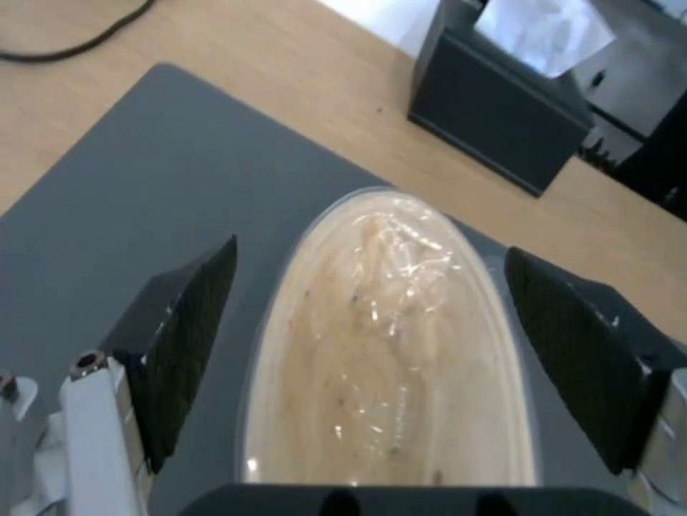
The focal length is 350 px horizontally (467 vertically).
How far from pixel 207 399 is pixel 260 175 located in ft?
0.513

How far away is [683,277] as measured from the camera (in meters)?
0.496

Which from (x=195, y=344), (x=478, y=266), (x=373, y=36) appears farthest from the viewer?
(x=373, y=36)

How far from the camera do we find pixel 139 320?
84 millimetres

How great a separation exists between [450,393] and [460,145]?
0.297 m

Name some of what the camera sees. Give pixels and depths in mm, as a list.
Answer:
- bowl (386, 358): 237 mm

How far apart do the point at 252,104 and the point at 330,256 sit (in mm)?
207

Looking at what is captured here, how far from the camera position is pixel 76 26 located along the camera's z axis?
326mm

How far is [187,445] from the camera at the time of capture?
0.193m

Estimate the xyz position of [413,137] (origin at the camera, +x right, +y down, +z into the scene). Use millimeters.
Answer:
(89, -112, 434)

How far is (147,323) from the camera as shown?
8.2 cm

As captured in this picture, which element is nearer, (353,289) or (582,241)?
(353,289)

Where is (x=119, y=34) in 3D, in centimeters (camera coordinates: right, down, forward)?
(-21.9, -16.6, 34.4)

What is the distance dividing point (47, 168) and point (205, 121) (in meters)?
0.120

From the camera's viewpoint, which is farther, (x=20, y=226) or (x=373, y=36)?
(x=373, y=36)

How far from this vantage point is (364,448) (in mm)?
207

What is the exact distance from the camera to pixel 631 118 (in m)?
2.453

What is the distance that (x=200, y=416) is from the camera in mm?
202
